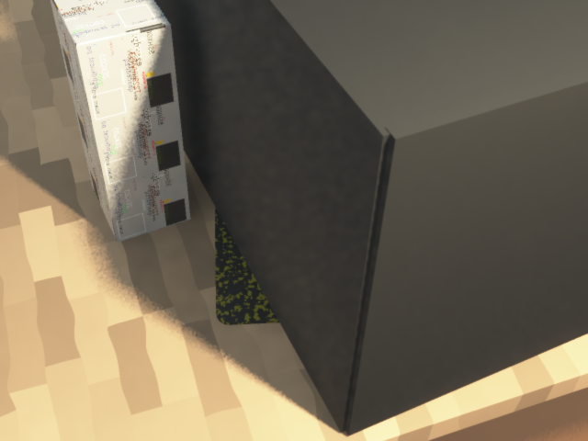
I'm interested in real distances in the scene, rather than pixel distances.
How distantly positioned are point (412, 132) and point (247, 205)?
0.254 m

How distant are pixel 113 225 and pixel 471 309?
30.4 centimetres

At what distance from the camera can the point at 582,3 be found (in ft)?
1.375

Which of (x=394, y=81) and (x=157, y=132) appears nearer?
(x=394, y=81)

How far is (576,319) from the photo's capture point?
1.844 ft

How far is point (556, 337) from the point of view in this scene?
1.867 ft

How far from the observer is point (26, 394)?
1.788 feet

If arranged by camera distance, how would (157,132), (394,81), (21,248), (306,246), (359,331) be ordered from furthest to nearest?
1. (21,248)
2. (157,132)
3. (306,246)
4. (359,331)
5. (394,81)

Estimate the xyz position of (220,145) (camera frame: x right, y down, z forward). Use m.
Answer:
(-0.057, -0.058, 0.598)

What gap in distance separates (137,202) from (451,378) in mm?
281

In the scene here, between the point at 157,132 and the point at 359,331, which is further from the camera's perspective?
the point at 157,132

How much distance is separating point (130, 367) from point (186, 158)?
0.754 feet

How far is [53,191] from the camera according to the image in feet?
2.250

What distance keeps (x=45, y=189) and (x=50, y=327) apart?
15.4 centimetres

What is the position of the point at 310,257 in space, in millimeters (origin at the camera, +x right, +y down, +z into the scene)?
(10, 23, 478)

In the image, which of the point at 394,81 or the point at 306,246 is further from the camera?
the point at 306,246

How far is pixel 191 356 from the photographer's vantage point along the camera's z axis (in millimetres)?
571

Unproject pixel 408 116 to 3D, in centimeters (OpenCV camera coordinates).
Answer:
(5.1, -4.7, 34.7)

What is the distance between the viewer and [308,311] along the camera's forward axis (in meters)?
0.515

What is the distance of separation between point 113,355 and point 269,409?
0.124 m

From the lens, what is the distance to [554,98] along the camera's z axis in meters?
0.366

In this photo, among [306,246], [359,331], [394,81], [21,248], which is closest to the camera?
[394,81]

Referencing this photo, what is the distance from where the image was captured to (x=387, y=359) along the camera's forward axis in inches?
18.67
